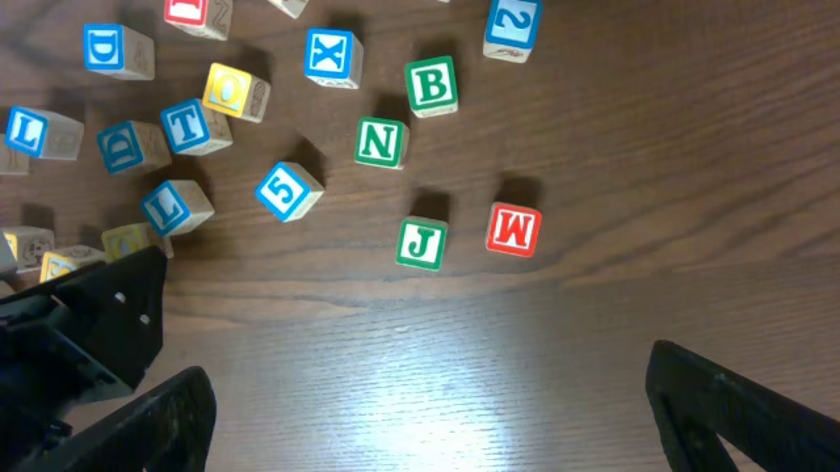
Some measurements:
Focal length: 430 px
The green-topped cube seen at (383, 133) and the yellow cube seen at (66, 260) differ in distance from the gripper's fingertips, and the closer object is the green-topped cube.
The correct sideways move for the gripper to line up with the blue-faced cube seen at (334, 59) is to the left.
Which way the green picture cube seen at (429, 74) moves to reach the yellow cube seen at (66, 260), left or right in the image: left.
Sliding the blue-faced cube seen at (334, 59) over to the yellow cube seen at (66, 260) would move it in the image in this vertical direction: down.
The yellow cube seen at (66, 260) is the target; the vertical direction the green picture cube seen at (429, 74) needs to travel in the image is down.
